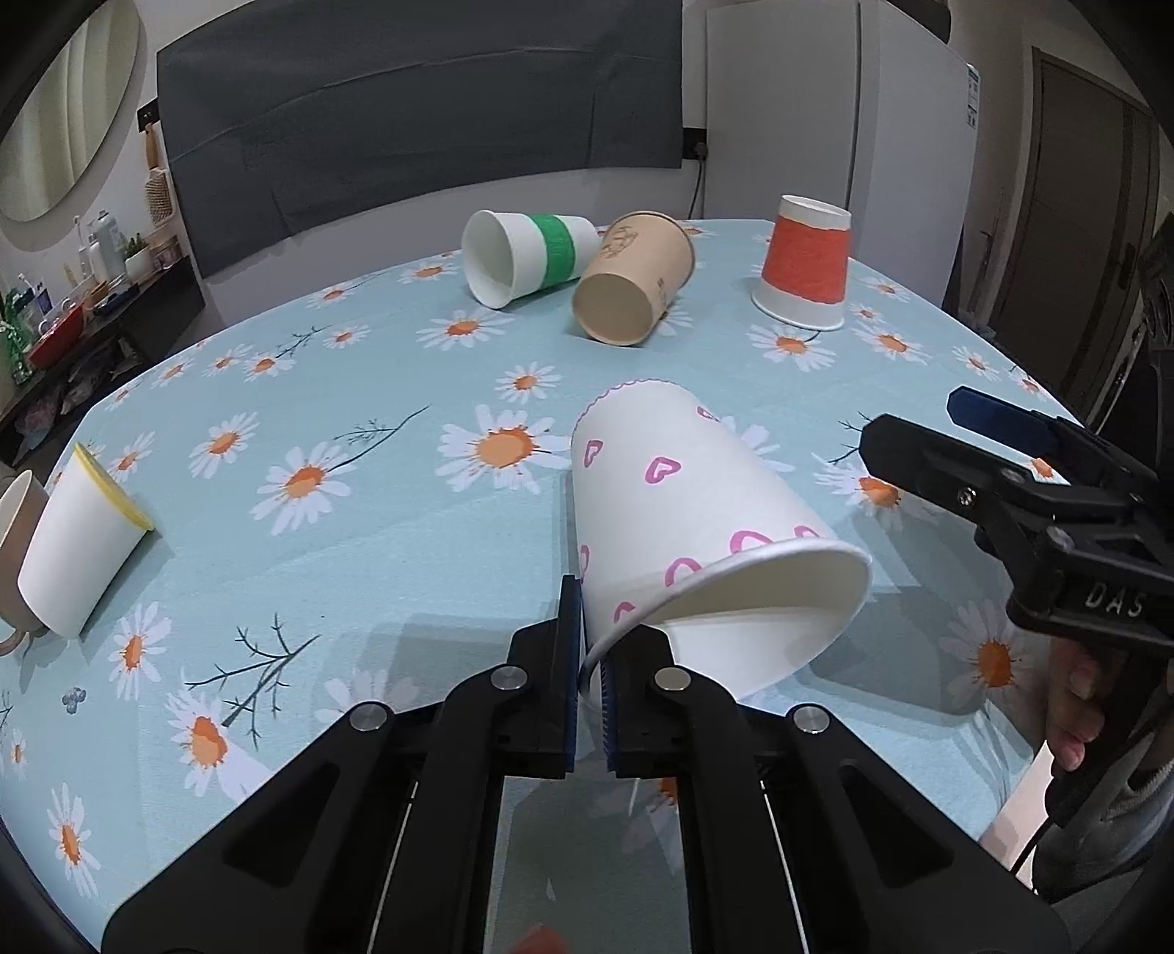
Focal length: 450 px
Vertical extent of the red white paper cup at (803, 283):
3.5 inches.
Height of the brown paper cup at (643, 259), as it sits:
2.5 inches.
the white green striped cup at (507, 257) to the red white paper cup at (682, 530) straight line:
11.6 inches.
